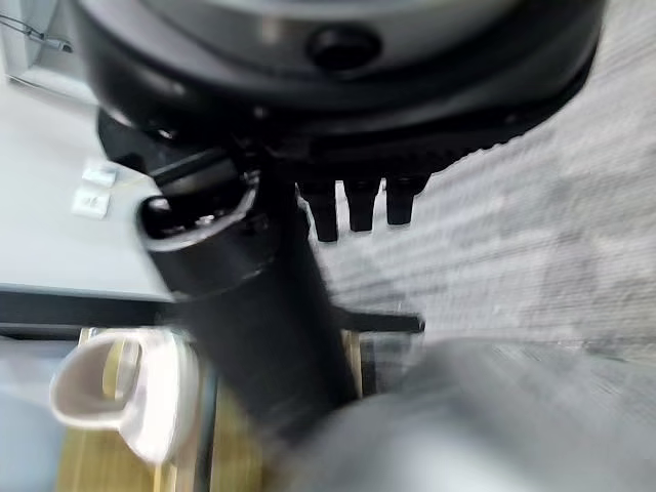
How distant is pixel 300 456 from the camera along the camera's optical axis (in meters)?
0.10

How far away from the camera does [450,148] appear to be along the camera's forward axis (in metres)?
0.05

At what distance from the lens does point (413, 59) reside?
0.04 m

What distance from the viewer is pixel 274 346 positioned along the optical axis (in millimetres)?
73

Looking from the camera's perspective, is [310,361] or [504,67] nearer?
[504,67]

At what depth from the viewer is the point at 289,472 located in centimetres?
9.7

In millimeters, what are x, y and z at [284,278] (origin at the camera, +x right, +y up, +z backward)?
(-9, -5, -67)

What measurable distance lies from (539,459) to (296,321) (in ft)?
0.27

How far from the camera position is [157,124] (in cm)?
4.8

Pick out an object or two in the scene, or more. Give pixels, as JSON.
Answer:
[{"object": "slipper", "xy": [114, 391]}]

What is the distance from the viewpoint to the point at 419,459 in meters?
0.09

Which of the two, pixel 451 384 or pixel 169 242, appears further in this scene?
pixel 451 384

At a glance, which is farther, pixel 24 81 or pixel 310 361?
pixel 24 81

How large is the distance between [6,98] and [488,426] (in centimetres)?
129.1

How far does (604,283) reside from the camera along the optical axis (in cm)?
22.6

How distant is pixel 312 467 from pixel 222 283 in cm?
6.6

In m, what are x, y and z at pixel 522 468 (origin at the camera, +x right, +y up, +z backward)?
(0.054, -0.060, -0.085)

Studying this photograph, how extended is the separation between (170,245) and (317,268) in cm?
3.4
